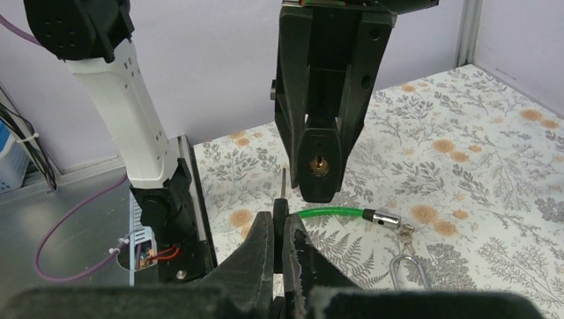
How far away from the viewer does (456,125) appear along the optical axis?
767 mm

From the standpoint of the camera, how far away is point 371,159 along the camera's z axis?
72.7 cm

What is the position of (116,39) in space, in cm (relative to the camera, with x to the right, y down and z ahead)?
(-17.4, -12.6, 40.4)

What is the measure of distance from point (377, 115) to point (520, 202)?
1.096ft

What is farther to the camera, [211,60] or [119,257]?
[211,60]

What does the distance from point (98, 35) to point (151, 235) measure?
0.379 metres

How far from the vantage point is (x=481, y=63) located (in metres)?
0.940

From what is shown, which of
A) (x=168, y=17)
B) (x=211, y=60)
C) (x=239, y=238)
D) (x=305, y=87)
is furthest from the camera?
(x=211, y=60)

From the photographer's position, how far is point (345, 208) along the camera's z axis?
627 millimetres

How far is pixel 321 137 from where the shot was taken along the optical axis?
24.5 centimetres

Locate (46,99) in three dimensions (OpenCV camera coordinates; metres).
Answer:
(-0.463, -0.118, 0.748)

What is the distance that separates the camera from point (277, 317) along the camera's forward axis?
8.3 cm

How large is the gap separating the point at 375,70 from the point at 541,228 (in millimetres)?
458

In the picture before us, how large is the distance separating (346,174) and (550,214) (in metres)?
0.323

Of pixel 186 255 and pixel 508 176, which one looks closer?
pixel 186 255

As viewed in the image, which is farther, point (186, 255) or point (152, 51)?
point (152, 51)

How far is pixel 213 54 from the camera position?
2.623 feet

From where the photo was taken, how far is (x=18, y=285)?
61.4 centimetres

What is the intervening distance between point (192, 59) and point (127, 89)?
380 mm

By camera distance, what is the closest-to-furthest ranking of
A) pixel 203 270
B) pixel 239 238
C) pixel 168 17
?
1. pixel 203 270
2. pixel 239 238
3. pixel 168 17

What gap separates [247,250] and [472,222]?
56.9 centimetres

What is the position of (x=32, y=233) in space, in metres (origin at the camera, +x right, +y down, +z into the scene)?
(-0.470, 0.139, 0.707)

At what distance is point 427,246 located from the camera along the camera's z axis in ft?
1.833
